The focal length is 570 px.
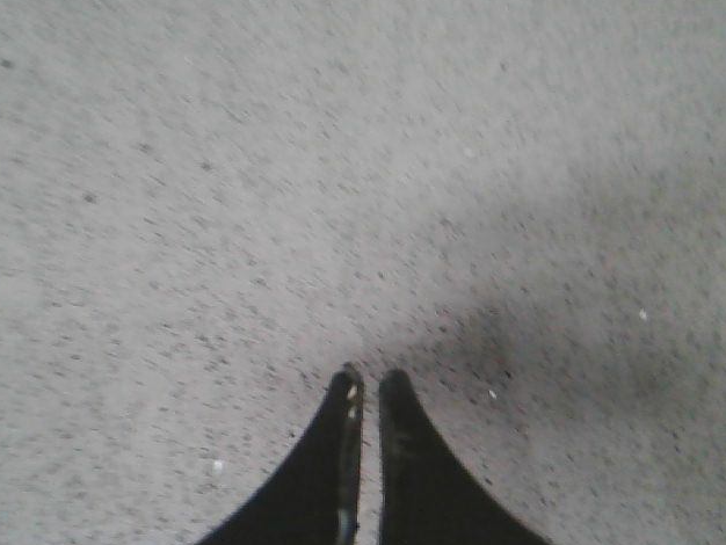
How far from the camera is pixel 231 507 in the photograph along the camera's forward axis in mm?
254

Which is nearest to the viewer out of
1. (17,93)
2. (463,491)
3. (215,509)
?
(463,491)

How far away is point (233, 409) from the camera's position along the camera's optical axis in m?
0.27

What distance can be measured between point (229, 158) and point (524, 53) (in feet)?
0.57

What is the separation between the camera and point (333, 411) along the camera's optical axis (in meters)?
0.10

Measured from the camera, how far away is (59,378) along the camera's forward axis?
0.27 metres

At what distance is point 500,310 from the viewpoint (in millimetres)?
280

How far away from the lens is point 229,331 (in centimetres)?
27.4

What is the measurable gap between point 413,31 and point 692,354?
22.3 cm

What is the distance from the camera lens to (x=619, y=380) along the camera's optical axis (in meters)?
0.27

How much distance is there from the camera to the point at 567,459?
26.2 centimetres

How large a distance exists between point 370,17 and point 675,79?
17.4 centimetres

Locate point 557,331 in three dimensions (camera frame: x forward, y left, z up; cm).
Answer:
(27.7, -9.4, -2.8)

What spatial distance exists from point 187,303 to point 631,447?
21.8 centimetres

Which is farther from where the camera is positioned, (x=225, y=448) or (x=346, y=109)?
(x=346, y=109)

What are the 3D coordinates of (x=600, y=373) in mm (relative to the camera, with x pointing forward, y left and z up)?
(272, -113, -48)

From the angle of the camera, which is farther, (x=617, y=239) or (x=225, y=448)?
(x=617, y=239)

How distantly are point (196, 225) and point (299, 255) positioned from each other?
0.06 meters

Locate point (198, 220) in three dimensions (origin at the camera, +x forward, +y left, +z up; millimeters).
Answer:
(289, 83, 26)

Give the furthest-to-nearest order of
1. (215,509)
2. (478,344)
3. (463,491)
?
(478,344), (215,509), (463,491)

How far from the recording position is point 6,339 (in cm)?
27.1

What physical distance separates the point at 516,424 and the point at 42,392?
0.718 ft

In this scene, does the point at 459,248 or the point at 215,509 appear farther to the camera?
the point at 459,248
